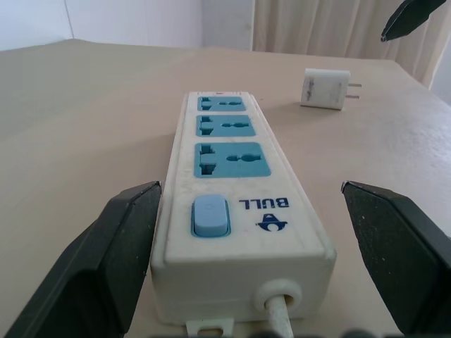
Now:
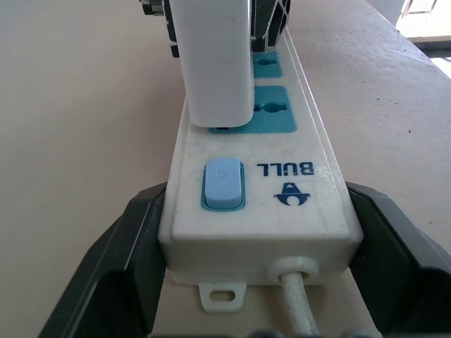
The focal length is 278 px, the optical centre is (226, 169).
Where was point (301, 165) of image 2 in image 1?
moved
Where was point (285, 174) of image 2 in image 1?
moved
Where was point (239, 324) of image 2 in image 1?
out of view
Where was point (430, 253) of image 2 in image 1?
on the gripper
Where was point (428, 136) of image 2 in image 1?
out of view
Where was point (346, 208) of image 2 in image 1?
moved
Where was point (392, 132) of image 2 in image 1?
out of view
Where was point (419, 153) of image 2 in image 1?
out of view
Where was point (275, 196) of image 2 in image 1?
moved
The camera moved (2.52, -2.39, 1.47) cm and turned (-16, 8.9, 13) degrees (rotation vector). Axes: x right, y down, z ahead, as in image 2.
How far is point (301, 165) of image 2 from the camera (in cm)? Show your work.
Same point in image 1: it moved, so can't triangulate
Depth by eye ≈ 9.2 cm
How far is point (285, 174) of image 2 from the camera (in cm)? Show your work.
Same point in image 1: it moved, so can't triangulate
Depth by eye ≈ 9.0 cm
